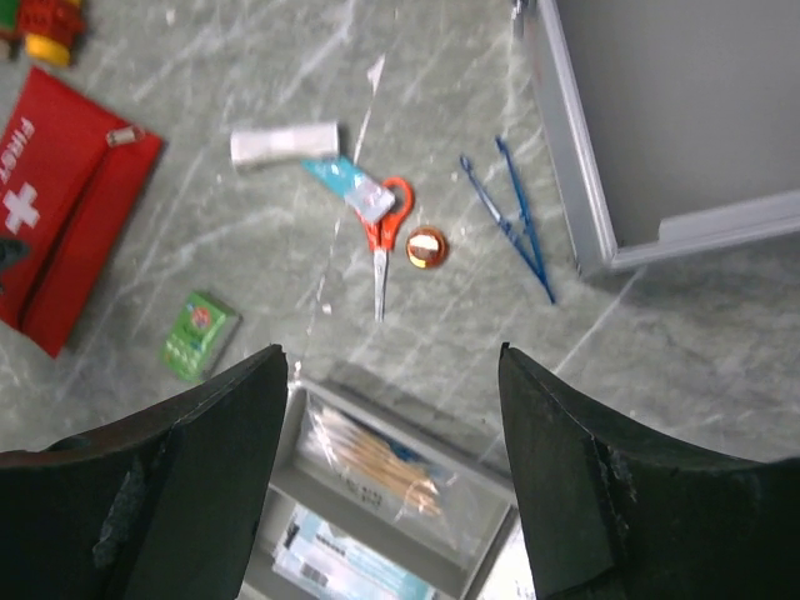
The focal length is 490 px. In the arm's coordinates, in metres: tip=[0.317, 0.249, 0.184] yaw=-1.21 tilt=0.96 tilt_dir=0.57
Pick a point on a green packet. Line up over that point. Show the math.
Green packet: pixel (198, 333)
Spot straight below the gripper: (477, 339)
Offset right in the picture ≈ -0.190 m
Offset up in the picture ≈ 0.002 m
Picture right, in the arm's axes = (cos(yaw), sin(yaw)) = (cos(-1.21), sin(-1.21)) = (0.353, -0.936)
Picture up, in the arm's axes = (-sin(yaw), cos(yaw)) = (0.936, 0.353)
Move = offset right × picture right + offset up × picture up = -0.190 × (0.353, -0.936) + 0.002 × (0.936, 0.353) = (-0.065, 0.179) m
Target = tip + move = (0.317, 0.249) + (-0.065, 0.179) = (0.252, 0.428) m
Distance to move = √((-0.065)² + 0.179²) = 0.190 m
Lined up before moving (within 0.02 m)? 0.190 ≥ 0.02, so no
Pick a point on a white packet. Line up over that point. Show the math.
White packet: pixel (285, 143)
Spot straight below the gripper: (477, 339)
Offset right in the picture ≈ -0.127 m
Offset up in the picture ≈ 0.133 m
Picture right, in the arm's axes = (cos(yaw), sin(yaw)) = (cos(-1.21), sin(-1.21)) = (0.353, -0.936)
Picture up, in the arm's axes = (-sin(yaw), cos(yaw)) = (0.936, 0.353)
Move = offset right × picture right + offset up × picture up = -0.127 × (0.353, -0.936) + 0.133 × (0.936, 0.353) = (0.080, 0.166) m
Target = tip + move = (0.317, 0.249) + (0.080, 0.166) = (0.397, 0.415) m
Distance to move = √(0.080² + 0.166²) = 0.184 m
Lined up before moving (within 0.02 m)? 0.184 ≥ 0.02, so no
